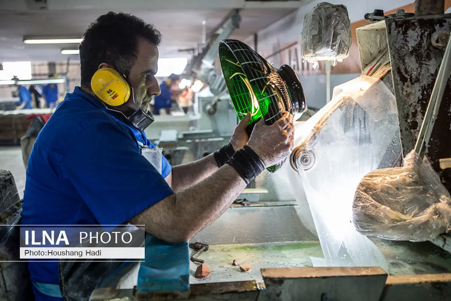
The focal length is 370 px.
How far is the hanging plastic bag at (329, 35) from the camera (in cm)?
155.3
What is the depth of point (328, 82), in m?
2.070
